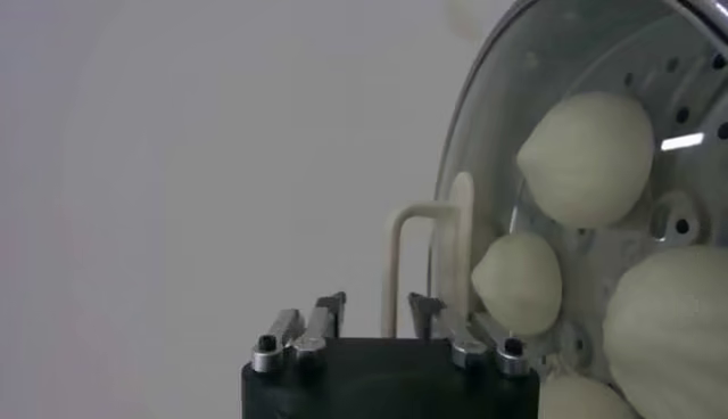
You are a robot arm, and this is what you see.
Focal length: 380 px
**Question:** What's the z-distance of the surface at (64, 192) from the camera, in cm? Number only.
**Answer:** 49.3

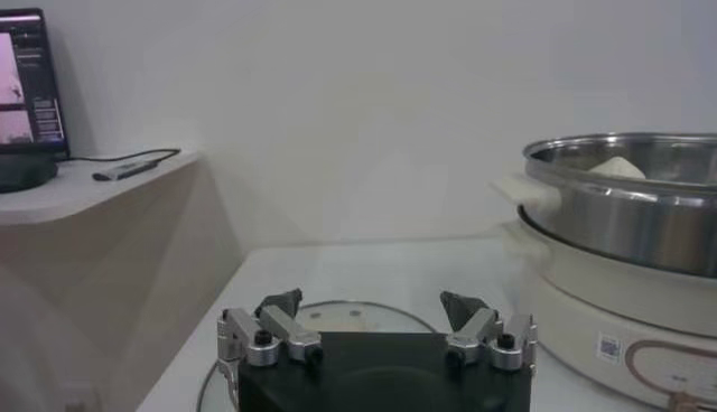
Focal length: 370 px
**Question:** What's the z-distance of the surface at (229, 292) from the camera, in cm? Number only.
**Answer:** 59.9

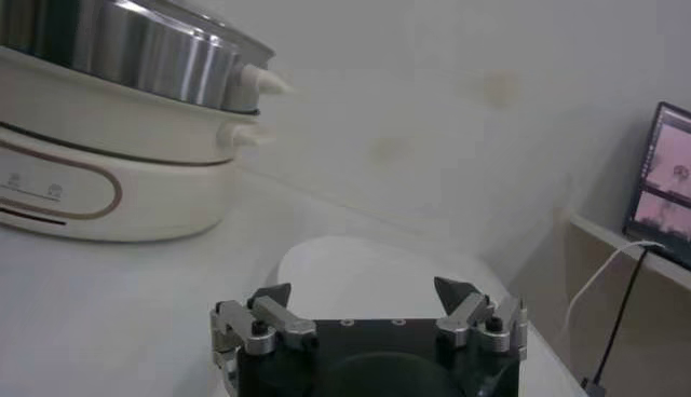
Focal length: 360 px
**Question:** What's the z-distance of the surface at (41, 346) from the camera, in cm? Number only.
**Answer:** 21.9

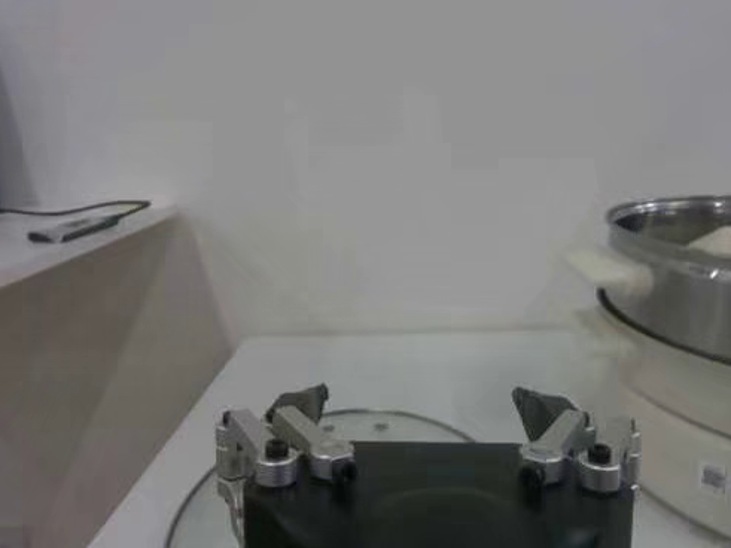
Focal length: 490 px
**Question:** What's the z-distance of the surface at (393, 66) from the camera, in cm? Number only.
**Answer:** 64.3

